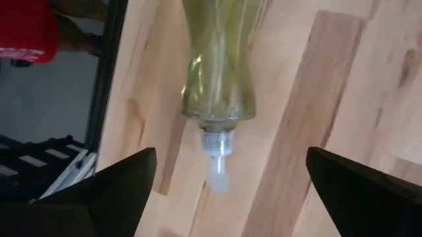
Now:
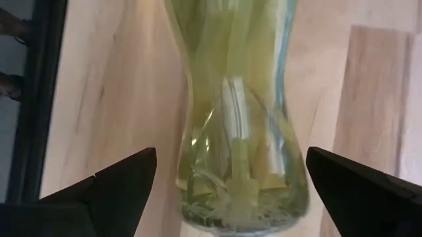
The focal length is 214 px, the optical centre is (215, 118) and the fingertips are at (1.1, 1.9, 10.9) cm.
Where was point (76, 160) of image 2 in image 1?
[127, 85]
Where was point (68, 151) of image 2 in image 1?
[124, 79]
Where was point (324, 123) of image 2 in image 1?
[284, 82]
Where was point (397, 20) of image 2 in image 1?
[354, 7]
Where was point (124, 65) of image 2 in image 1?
[160, 29]
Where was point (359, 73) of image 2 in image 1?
[317, 46]
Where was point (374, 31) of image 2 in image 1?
[334, 15]
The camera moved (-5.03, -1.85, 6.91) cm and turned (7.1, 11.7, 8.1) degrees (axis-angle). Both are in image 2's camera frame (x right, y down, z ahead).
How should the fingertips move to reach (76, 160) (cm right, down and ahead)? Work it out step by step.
Same point in image 1: (127, 85)
Lens distortion: small
With the camera's turn undone = (127, 85) rotated by (-7.1, -11.7, -8.1) degrees = (69, 127)
Disparity in y = 127 - 160 = -33 px
Pixels from centre = 127 - 118 = 9 px
Depth = (focal length × move down - pixels from centre × move ahead) / disparity = (214 × (-1.85) - 9 × 6.91) / (-33) = (-395.9 - 62.19) / (-33) = -458.09 / (-33) = 13.9 cm
Right of the camera ≈ -9.2 cm
Down from the camera ≈ 2.7 cm
From the fingertips = (right, down, depth) - fingertips = (-9.2, 2.7, 13.9) - (1.1, 1.9, 10.9) = (-10.3, 0.8, 3.0) cm
Between the fingers? no
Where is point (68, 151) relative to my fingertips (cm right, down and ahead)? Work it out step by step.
Same point in image 1: (124, 79)
Lens distortion: small
With the camera's turn undone = (124, 79) rotated by (-7.1, -11.7, -8.1) degrees = (65, 121)
Disparity in y = 121 - 151 = -30 px
Pixels from centre = 121 - 118 = 3 px
Depth = (focal length × move down - pixels from centre × move ahead) / disparity = (214 × (-1.85) - 3 × 6.91) / (-30) = (-395.9 - 20.73) / (-30) = -416.63 / (-30) = 13.9 cm
Right of the camera = (x - centre x) × depth / focal length = (68 - 215) × 13.9 / 214 = -9.5 cm
Down from the camera = (y - centre y) × depth / focal length = (151 - 118) × 13.9 / 214 = 2.1 cm
From the fingertips = (right, down, depth) - fingertips = (-9.5, 2.1, 13.9) - (1.1, 1.9, 10.9) = (-10.6, 0.2, 3.0) cm
Between the fingers? no
